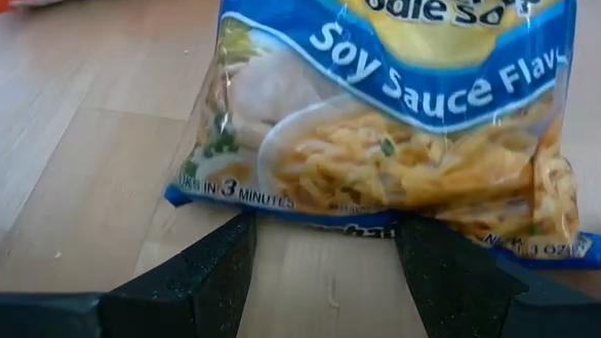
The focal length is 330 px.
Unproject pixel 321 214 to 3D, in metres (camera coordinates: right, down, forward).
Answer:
(0.006, 0.013, 0.095)

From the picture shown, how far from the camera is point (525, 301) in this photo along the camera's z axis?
0.06 metres

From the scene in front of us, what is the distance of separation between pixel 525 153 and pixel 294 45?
67mm

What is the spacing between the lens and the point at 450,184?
86mm

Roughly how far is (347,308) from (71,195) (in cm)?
9.0

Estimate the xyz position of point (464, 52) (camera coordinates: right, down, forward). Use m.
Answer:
(0.044, -0.031, 0.089)

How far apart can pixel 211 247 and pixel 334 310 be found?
1.58 inches

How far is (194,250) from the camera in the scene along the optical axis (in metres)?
0.08

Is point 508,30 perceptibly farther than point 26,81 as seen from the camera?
No

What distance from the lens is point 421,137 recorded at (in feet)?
0.29

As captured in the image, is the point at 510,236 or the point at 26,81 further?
the point at 26,81

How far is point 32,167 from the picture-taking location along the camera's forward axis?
4.10 inches

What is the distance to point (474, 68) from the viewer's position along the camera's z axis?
0.290 ft

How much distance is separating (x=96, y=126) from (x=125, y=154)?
1.6 centimetres

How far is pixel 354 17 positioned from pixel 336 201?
50 mm

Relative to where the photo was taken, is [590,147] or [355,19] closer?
[355,19]

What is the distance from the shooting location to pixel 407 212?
9.9 cm

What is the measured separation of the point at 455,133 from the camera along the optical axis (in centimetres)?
8.8

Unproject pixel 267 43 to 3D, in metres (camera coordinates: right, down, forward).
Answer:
(-0.009, -0.034, 0.090)

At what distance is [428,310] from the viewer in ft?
0.28

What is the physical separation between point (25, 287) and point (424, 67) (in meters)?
0.13
